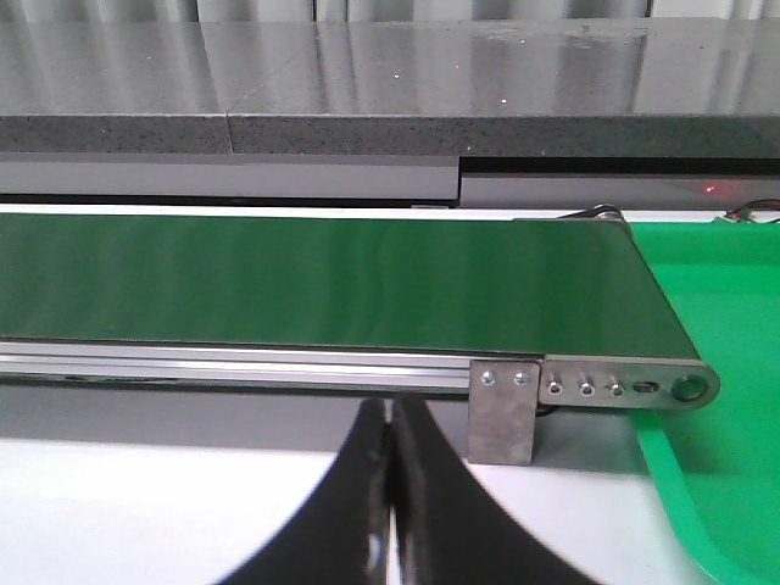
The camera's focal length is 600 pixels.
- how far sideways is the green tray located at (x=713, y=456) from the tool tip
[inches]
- From here, 6.6 in right.
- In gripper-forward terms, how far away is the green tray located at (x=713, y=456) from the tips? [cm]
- Around 17.0 cm forward.
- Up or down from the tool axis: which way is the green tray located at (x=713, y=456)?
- Move the gripper down.
